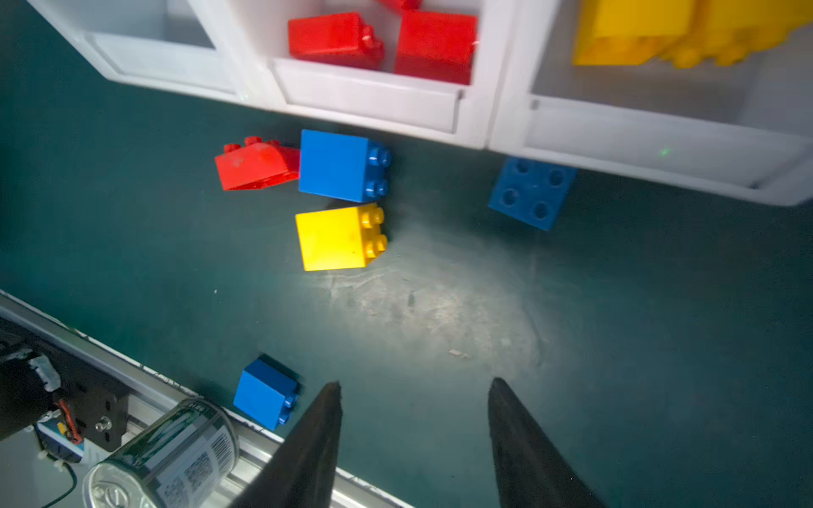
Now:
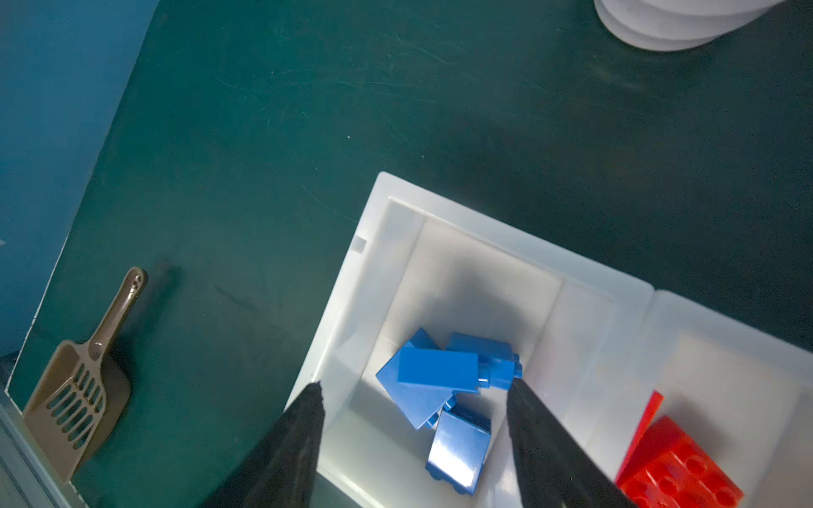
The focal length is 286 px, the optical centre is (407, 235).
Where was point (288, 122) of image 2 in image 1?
out of view
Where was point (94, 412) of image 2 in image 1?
out of view
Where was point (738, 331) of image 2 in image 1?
out of view
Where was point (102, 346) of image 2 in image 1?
out of view
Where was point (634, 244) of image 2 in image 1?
out of view
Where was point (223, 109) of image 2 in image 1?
out of view
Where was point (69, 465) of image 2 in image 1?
out of view
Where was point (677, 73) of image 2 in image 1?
out of view
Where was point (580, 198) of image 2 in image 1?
out of view
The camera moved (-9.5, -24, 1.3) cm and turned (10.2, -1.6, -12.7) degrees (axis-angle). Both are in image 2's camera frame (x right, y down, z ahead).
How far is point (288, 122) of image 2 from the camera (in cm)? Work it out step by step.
Match in image 1: out of view, so can't triangulate
Depth by eye ≈ 24.7 cm
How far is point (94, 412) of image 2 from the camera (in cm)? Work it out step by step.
Match in image 1: out of view, so can't triangulate
Depth by eye ≈ 26.1 cm
